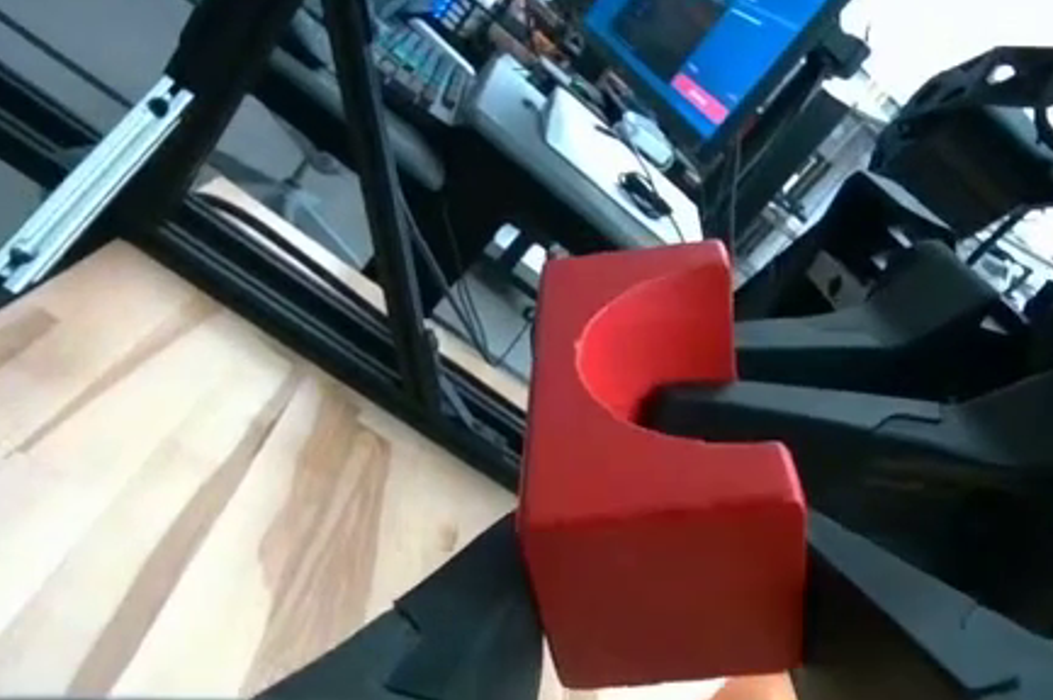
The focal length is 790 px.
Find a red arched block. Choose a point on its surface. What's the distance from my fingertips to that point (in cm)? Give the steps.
Where the fingertips would meet: pixel (655, 543), depth ≈ 10.9 cm
Red arched block: pixel (662, 516), depth ≈ 8.1 cm
Forward = object depth - fingertip depth = 8.1 - 10.9 = -2.8 cm
Right of the fingertips ≈ -0.2 cm
Down from the fingertips ≈ -0.7 cm
Total distance = √(forward² + right² + down²) = √((-2.8)² + (-0.2)² + (-0.7)²) = 2.9 cm
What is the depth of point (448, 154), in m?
0.884
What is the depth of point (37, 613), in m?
0.296
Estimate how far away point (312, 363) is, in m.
0.556
